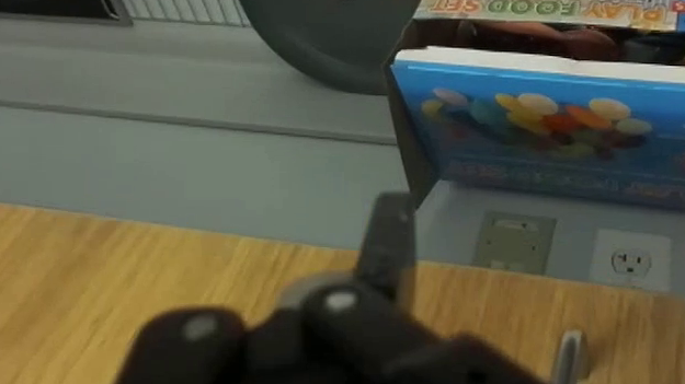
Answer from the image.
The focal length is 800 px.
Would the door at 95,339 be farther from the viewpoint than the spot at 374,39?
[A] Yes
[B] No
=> [B]
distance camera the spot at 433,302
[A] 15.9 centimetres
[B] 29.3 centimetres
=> [B]
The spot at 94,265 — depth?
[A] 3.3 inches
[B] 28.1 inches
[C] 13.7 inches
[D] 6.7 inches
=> [C]
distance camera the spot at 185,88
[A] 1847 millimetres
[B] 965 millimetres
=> [B]
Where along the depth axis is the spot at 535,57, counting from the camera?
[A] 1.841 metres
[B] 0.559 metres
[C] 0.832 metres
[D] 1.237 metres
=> [B]
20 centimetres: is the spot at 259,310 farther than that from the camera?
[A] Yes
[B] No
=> [A]
